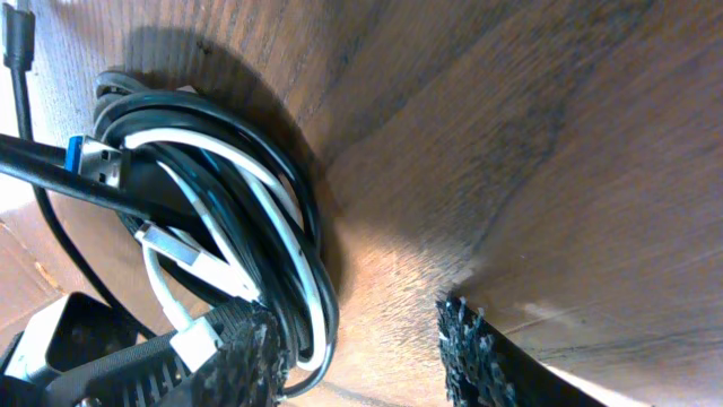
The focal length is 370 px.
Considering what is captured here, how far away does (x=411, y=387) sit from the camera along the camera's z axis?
12.6cm

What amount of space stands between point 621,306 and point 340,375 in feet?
0.390

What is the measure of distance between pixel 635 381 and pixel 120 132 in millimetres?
141

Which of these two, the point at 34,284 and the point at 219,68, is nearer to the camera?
the point at 219,68

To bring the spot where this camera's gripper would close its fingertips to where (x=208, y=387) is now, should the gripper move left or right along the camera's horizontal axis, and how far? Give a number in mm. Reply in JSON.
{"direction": "left", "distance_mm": 24}

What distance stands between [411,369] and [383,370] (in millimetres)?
15

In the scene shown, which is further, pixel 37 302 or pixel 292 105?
pixel 37 302

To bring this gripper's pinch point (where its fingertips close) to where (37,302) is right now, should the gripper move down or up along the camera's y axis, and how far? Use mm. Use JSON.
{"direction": "down", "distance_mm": 179}

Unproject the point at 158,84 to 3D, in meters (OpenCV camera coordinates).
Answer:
(-0.066, -0.039, 0.120)

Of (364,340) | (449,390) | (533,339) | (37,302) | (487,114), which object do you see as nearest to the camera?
(487,114)

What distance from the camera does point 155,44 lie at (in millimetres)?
109

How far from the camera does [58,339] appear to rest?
0.505 feet

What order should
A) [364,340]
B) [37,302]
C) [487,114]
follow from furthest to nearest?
1. [37,302]
2. [364,340]
3. [487,114]

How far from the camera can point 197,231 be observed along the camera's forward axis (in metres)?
0.107

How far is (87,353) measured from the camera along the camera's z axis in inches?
6.45

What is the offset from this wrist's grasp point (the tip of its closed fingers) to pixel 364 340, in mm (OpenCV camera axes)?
(2, 14, 34)

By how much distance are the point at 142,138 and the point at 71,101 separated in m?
0.108

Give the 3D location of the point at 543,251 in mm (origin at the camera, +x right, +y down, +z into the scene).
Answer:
(36, 10, 70)

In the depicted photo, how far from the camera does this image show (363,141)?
0.082 metres

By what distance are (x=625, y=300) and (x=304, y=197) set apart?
0.073 meters

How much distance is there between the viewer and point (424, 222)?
3.30 inches

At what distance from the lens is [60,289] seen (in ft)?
2.589

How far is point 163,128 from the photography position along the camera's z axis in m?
0.098

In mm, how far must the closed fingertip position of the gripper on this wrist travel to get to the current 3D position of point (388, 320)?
21

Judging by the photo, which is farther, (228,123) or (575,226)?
(228,123)

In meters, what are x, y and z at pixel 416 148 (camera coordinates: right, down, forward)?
(0.012, -0.011, 0.075)

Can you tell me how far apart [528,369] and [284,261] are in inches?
2.47
